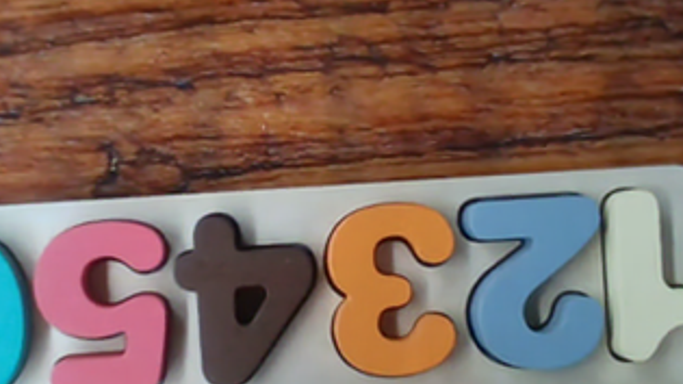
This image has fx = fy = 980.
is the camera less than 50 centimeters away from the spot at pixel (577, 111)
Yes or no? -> yes
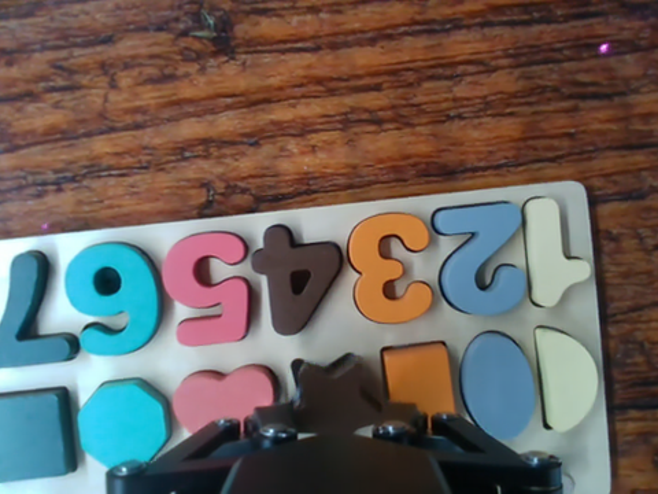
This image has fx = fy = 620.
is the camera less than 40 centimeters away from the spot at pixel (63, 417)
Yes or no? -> yes
